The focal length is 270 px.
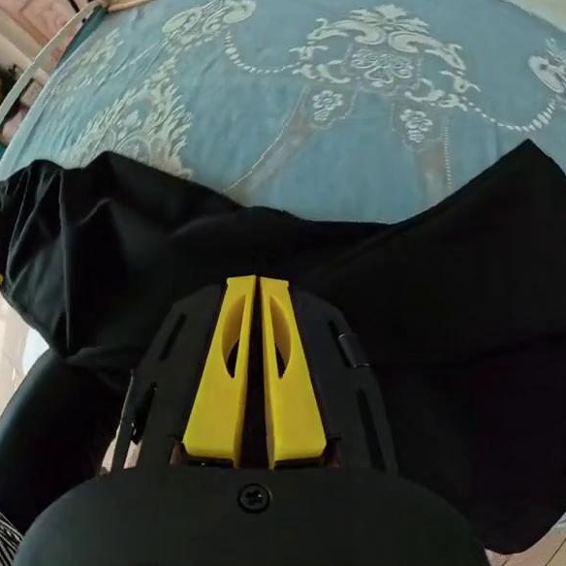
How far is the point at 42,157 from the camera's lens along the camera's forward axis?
388 millimetres

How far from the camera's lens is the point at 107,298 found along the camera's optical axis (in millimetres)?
256

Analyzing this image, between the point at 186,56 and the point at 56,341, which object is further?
the point at 186,56

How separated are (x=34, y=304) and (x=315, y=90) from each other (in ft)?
1.57

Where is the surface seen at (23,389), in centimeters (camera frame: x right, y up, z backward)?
(-34.1, -14.2, -23.8)

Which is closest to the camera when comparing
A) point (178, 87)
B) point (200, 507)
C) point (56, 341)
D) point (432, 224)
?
point (200, 507)

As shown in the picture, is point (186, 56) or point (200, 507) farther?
point (186, 56)

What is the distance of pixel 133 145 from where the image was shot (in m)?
0.33

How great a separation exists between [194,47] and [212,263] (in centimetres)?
41.8

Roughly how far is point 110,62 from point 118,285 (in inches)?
22.26

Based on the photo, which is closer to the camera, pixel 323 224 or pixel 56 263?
pixel 323 224

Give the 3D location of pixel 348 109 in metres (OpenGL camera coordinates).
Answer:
(0.077, 0.194, -0.266)

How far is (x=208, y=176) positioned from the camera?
11.19 inches

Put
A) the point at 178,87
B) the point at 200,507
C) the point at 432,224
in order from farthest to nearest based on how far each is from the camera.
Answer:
the point at 178,87 → the point at 432,224 → the point at 200,507

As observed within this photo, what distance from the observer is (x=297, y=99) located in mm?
282

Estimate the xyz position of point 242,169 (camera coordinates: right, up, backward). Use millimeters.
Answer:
(-42, 123, -277)

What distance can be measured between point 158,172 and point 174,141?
0.07 m

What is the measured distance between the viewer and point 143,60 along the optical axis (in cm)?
37.5

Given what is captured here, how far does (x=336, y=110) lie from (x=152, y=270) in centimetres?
26.4

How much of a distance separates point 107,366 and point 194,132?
0.30 m

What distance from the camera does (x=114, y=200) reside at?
267 mm

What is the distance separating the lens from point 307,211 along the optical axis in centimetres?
25.2

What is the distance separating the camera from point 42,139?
408mm
